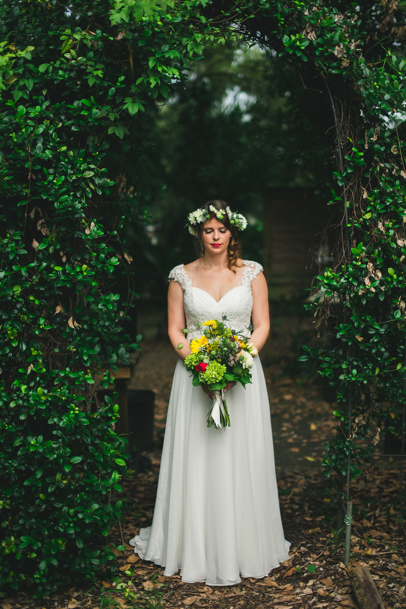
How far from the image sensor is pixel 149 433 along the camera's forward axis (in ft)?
17.8

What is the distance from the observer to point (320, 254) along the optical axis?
342 cm

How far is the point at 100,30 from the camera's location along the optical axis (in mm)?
2818

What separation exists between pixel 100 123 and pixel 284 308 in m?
9.67

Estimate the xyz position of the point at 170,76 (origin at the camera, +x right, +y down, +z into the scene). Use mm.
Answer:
(-194, -1353, 2861)

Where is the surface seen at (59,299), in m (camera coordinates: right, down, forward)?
(-0.90, -0.03, 3.03)

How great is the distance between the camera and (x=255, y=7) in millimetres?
2949

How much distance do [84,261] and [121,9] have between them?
57.5 inches

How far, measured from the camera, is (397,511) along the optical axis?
3.86 metres

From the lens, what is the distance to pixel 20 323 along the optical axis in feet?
9.36

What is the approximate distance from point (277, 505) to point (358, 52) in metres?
3.09

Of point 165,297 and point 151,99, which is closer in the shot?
point 151,99

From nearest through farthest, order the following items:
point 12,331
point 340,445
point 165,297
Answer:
point 12,331 < point 340,445 < point 165,297

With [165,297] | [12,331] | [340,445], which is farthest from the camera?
[165,297]

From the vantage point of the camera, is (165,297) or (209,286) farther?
(165,297)

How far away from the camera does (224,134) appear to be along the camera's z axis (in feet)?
32.3

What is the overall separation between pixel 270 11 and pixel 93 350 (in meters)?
2.35

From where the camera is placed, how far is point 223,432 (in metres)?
3.16

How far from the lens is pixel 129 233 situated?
11.3 metres

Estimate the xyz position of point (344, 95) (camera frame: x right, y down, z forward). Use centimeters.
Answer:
(94, -138, 319)

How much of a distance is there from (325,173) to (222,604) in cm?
310

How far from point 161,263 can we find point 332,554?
9.89 metres

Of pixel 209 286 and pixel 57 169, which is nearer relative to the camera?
pixel 57 169
